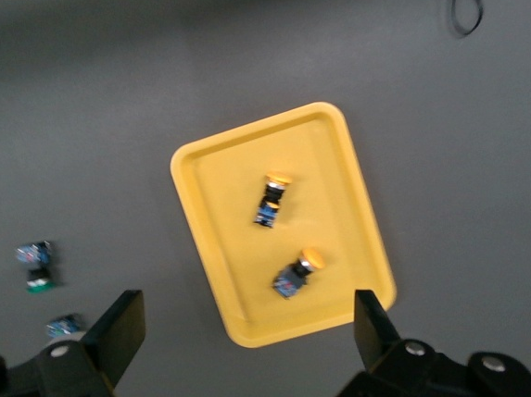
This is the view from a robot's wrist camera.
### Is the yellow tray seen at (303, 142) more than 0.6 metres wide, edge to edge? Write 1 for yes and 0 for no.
0

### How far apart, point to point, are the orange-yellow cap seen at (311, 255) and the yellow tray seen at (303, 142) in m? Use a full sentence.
The orange-yellow cap seen at (311, 255) and the yellow tray seen at (303, 142) sit about 0.172 metres from each other.

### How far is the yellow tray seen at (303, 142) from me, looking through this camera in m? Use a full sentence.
Seen from the camera, the yellow tray seen at (303, 142) lies at a depth of 0.544 metres.

